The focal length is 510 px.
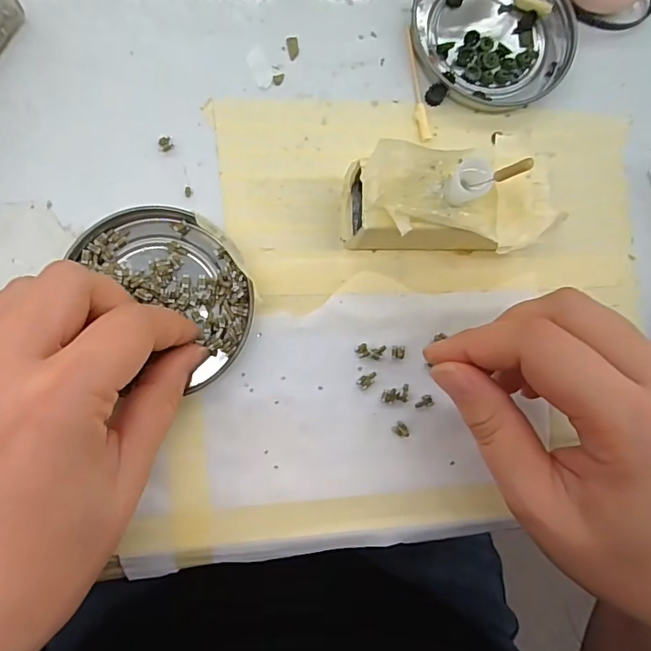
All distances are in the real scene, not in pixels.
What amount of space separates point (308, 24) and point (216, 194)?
0.094 metres

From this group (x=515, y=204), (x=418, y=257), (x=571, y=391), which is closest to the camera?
(x=571, y=391)

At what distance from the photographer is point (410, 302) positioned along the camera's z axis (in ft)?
0.766

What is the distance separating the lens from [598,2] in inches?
9.93

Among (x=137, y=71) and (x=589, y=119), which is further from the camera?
(x=589, y=119)

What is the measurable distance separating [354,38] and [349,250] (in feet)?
0.341

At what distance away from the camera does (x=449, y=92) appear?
0.813 feet

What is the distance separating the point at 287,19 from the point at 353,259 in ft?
0.388

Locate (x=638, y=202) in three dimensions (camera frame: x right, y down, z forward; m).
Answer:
(0.154, -0.060, 0.258)

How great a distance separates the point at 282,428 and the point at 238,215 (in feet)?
0.316

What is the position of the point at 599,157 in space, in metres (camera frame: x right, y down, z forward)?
(0.133, -0.082, 0.255)

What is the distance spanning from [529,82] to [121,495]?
0.256m

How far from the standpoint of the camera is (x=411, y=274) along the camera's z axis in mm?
236

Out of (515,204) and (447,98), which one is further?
(447,98)

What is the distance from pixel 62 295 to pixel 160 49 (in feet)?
0.455

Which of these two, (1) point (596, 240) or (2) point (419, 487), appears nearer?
(2) point (419, 487)

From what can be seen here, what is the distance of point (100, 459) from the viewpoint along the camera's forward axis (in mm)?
147

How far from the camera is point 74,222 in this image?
219 mm

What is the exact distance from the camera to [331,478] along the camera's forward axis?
0.221 metres

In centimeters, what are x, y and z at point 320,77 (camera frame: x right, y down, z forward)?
(-0.2, -11.7, 24.1)

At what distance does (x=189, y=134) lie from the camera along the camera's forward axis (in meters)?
0.229

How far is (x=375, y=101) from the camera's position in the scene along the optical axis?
0.243 m

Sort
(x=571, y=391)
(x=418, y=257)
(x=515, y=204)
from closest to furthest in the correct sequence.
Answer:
1. (x=571, y=391)
2. (x=515, y=204)
3. (x=418, y=257)
